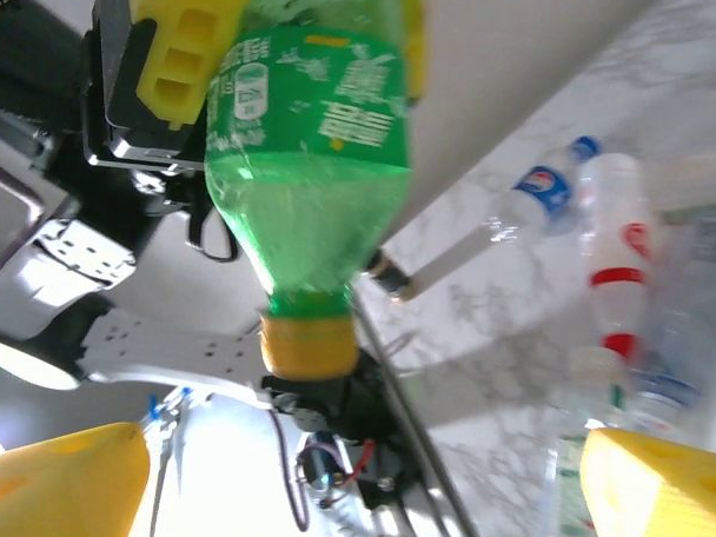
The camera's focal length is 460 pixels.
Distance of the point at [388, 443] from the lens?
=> About 48.9 cm.
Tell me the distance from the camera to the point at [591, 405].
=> About 36.5 cm.
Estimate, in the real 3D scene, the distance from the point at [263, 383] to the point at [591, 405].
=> About 28.3 cm.
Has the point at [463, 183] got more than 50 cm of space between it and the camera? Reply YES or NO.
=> YES.
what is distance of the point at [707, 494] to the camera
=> About 6.4 cm.
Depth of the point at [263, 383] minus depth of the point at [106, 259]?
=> About 14.6 cm.
